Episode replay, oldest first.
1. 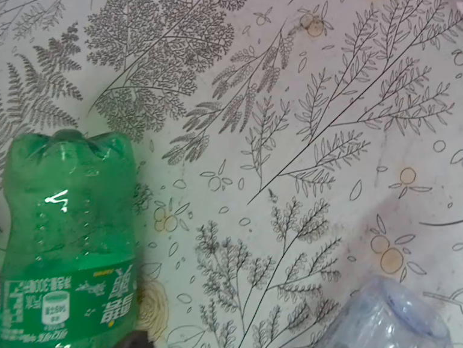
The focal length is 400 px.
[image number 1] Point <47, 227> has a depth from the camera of 0.24 m.
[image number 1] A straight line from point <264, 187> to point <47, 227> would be 0.11 m long.
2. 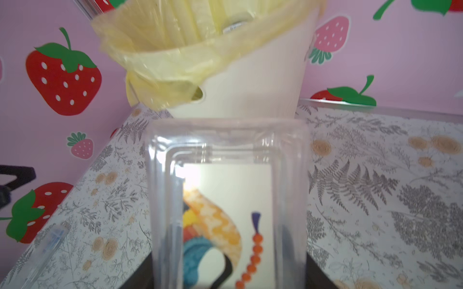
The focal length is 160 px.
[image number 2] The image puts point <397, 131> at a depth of 0.35 m.
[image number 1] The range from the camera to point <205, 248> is 0.26 m.
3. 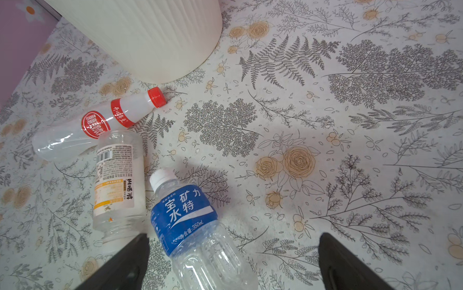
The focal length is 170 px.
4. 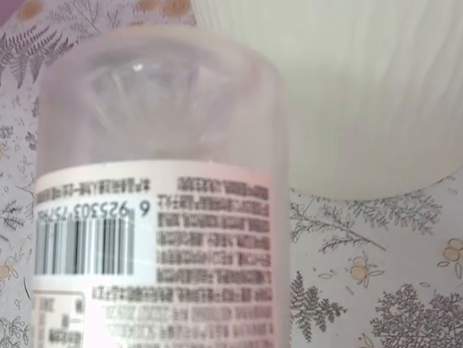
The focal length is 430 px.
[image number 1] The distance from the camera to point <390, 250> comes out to 0.20 m.
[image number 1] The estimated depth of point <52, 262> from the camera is 0.24 m.
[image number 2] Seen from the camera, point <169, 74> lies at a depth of 0.14 m.
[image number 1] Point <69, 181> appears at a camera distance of 0.24 m.
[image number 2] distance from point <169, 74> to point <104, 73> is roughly 0.59 m
